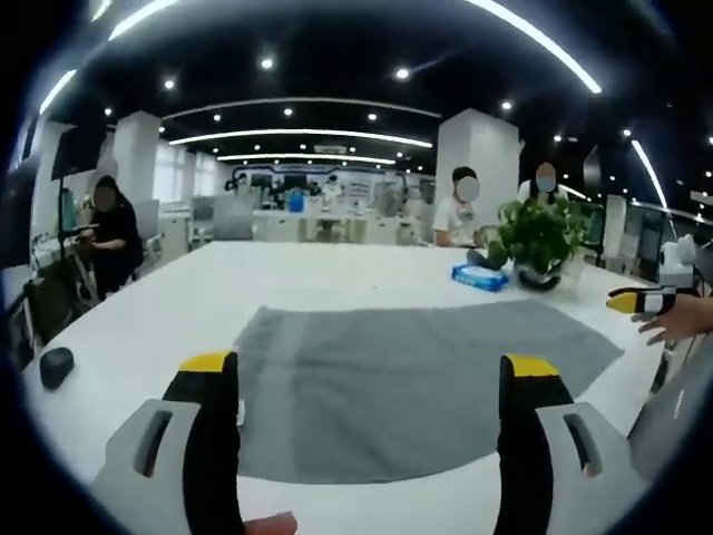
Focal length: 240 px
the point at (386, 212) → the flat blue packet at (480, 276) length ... 314.3 cm.
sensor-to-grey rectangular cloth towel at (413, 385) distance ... 25.8 cm.
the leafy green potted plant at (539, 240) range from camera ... 55.9 cm.
